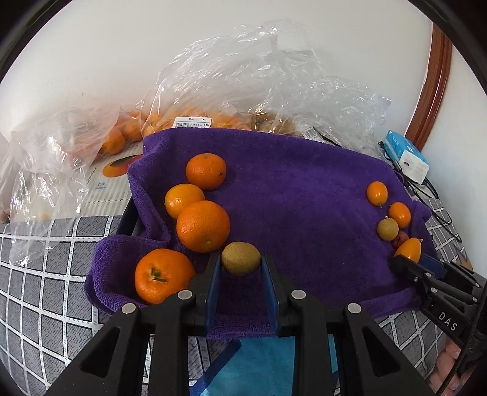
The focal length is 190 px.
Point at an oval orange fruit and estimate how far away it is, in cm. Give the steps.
Position in the image: (201, 224)
Edge pixels: (177, 235), (229, 218)
Span in pixels = sqrt((229 - 177)**2 + (235 - 218)**2) = 55 px
Actual span ~ 3.8 cm
Distance = focal length * actual span / span in pixels = 190 * 3.8 / 55 = 13.1 cm
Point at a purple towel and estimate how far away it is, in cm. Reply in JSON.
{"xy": [293, 198], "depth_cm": 19.1}
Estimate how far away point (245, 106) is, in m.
0.263
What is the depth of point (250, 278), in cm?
13.3
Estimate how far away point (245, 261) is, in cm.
11.1
